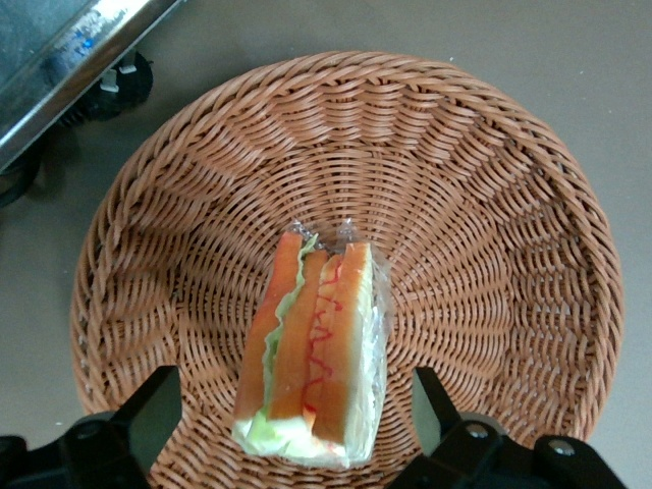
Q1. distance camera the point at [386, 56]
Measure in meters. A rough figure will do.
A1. Its depth is about 0.19 meters.

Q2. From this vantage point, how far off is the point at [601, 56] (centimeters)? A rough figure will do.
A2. Depth: 26 centimeters.

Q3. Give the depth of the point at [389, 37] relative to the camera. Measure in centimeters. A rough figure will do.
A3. Roughly 24 centimeters from the viewpoint.

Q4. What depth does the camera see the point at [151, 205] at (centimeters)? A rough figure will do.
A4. Its depth is about 20 centimeters.

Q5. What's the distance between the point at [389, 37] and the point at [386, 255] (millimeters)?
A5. Just about 135 millimeters.

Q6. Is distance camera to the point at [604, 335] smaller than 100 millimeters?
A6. no

